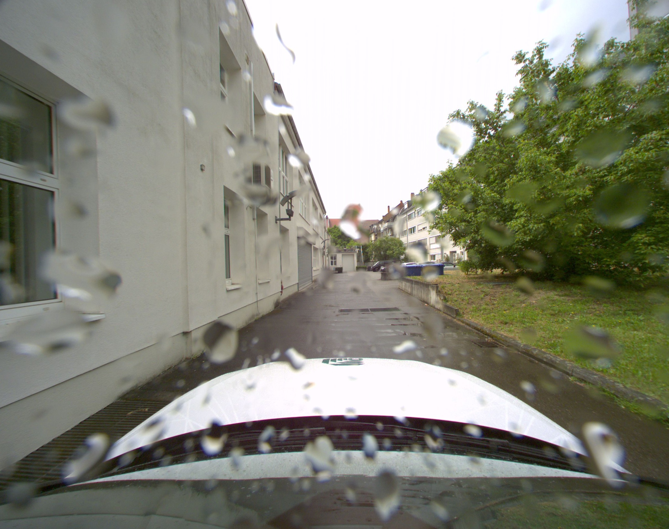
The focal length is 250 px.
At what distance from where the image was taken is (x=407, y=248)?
56.5 m

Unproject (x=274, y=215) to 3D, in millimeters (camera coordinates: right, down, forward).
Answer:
(-2471, -1777, 9552)

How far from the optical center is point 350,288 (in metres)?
16.3

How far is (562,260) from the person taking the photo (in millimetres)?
8304

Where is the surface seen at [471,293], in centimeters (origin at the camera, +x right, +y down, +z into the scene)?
(414, 93, 785)

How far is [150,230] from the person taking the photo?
3410mm

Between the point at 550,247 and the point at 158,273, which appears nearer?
the point at 158,273

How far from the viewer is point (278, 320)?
744 cm

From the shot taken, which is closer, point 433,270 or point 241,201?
point 241,201

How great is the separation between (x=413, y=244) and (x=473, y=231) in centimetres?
4608

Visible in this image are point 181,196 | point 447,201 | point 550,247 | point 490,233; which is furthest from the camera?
point 447,201

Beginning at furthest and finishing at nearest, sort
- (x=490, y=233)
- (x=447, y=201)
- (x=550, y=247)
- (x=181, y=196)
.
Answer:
1. (x=447, y=201)
2. (x=490, y=233)
3. (x=550, y=247)
4. (x=181, y=196)

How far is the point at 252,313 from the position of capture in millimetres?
6973

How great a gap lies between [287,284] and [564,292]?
10015mm

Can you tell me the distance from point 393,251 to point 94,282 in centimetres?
5621

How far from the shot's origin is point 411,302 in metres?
9.97

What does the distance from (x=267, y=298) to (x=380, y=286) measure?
980 cm

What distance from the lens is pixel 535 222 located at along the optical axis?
22.3 feet

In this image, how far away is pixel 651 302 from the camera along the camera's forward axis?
215 inches

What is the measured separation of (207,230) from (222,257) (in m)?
0.88

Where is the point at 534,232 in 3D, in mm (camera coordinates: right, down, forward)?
(5185, -808, 6644)

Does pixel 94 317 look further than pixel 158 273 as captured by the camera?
No

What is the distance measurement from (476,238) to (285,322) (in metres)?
7.19
